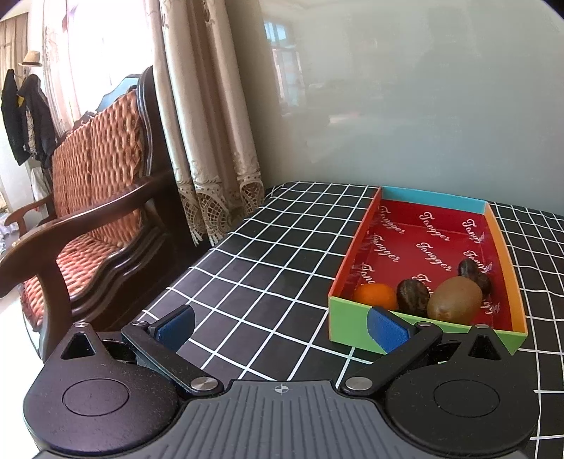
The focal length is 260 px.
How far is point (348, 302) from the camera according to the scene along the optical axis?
186 mm

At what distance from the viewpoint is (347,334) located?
8.12 inches

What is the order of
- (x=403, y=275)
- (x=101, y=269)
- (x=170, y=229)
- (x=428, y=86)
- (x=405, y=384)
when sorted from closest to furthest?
(x=405, y=384) → (x=403, y=275) → (x=428, y=86) → (x=101, y=269) → (x=170, y=229)

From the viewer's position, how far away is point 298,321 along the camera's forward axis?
251 mm

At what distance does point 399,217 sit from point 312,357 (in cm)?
25.4

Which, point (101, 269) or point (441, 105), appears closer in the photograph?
point (441, 105)

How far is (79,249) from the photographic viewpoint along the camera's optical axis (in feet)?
2.84

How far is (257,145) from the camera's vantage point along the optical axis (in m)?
0.63

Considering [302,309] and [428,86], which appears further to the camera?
[428,86]

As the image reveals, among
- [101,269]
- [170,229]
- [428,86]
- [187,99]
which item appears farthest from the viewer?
[170,229]

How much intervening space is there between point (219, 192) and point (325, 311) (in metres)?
0.44

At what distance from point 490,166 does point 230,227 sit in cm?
61.2

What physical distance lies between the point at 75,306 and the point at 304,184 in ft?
2.06

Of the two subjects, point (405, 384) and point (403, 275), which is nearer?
point (405, 384)

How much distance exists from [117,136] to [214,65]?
1.382 feet

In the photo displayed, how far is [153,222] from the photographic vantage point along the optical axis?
0.69 m

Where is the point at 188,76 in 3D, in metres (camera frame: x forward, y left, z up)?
(0.463, 0.201, 0.361)

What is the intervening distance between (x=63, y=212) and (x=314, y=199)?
1.64 meters

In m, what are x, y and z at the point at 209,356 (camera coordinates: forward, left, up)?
(0.228, 0.069, -0.106)

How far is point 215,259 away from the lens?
0.36 metres

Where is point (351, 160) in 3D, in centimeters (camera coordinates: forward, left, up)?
(53.6, -15.1, 17.8)

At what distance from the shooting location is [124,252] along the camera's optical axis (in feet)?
2.06

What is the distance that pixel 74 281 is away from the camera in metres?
0.59
